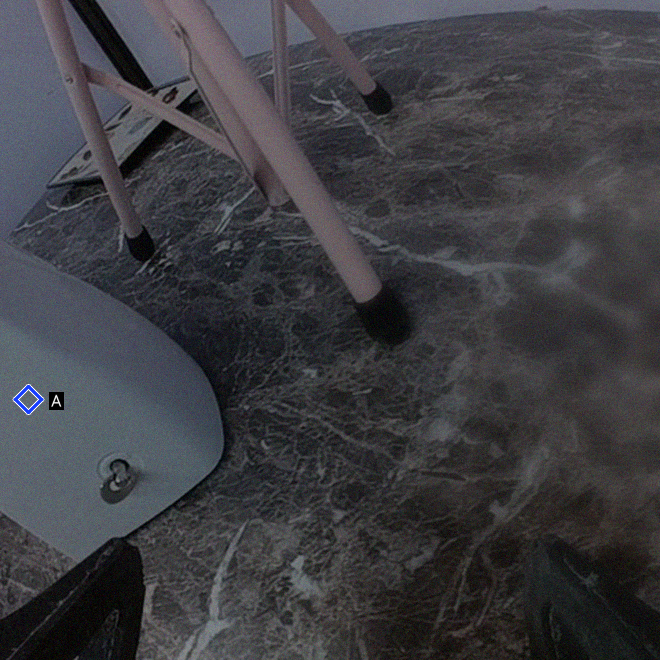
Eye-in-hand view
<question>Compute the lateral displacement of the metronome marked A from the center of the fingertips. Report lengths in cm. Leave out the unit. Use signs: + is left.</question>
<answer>+11.5</answer>
